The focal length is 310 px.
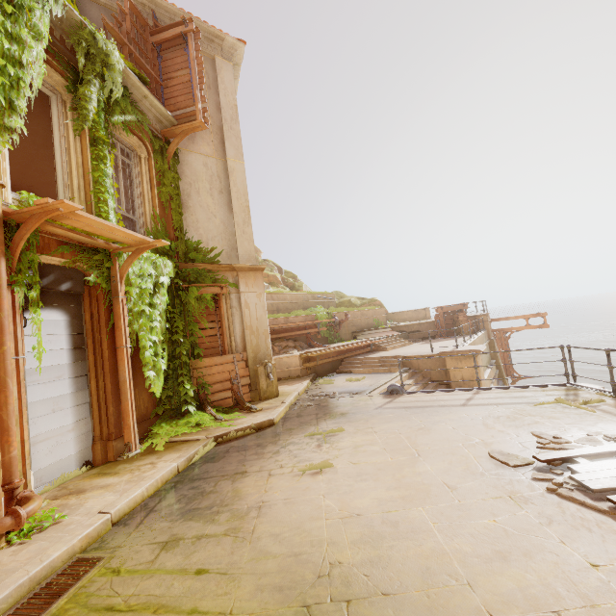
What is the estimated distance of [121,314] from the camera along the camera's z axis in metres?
6.65

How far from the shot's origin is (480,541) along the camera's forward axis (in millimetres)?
3006

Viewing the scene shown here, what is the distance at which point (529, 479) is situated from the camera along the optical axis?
12.9 ft

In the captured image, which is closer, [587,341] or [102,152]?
[102,152]

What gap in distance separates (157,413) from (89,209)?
17.0 ft

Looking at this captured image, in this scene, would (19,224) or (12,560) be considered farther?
(19,224)

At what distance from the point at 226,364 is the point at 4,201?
640 cm

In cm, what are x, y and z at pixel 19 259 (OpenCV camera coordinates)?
(-445, -75, 475)

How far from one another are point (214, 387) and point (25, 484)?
5.01 m

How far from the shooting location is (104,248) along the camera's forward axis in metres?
6.55

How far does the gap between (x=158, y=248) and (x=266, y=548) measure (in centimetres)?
767

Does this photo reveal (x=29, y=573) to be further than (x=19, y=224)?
No

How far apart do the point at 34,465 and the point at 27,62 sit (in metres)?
6.79

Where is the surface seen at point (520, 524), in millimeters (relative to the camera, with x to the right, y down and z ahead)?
(2184, 2224, 3170)

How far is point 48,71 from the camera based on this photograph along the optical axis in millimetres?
6207

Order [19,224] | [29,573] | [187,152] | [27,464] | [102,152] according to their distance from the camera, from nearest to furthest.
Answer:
1. [29,573]
2. [27,464]
3. [19,224]
4. [102,152]
5. [187,152]

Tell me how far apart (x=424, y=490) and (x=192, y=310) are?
759 cm

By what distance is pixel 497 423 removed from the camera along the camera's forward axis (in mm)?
5914

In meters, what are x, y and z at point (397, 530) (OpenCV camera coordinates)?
(0.97, 2.39, 3.31)

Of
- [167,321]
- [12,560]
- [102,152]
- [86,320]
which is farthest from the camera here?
[167,321]

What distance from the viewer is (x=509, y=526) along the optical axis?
3.15 meters

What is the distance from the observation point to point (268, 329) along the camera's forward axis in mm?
10734

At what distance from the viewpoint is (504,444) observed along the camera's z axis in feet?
16.5
